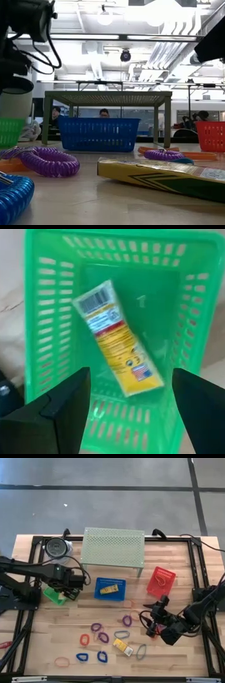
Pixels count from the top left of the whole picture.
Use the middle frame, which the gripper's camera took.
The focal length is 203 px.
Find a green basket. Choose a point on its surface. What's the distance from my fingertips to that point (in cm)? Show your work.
Where the fingertips would meet: at (130, 378), depth ≈ 11.0 cm
Green basket: at (123, 266), depth ≈ 16.4 cm
Forward = object depth - fingertip depth = 16.4 - 11.0 = 5.4 cm
Right of the fingertips ≈ -0.1 cm
Down from the fingertips ≈ -8.1 cm
Distance = √(forward² + right² + down²) = √(5.4² + (-0.1)² + (-8.1)²) = 9.7 cm
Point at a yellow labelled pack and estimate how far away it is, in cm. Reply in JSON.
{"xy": [117, 338], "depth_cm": 15.8}
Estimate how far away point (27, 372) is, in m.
0.145
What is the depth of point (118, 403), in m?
0.195
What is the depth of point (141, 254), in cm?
13.7
